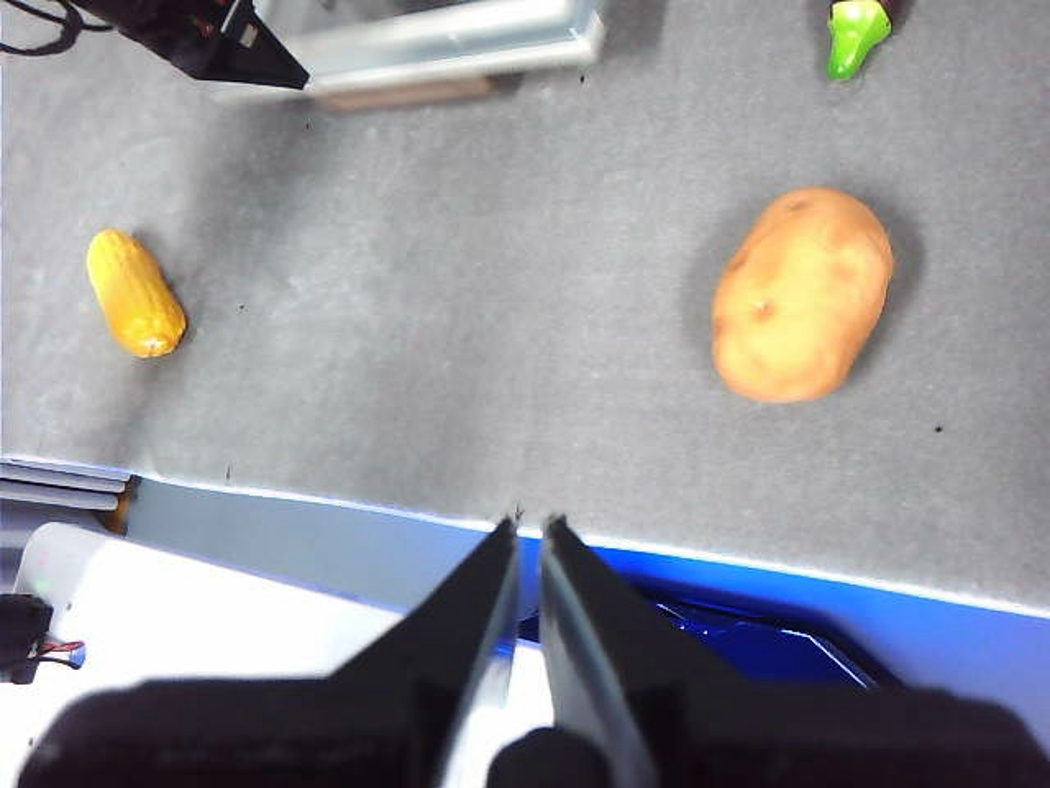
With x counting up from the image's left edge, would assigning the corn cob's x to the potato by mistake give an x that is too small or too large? too small
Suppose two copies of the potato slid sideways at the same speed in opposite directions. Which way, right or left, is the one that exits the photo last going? left
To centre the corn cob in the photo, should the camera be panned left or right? left
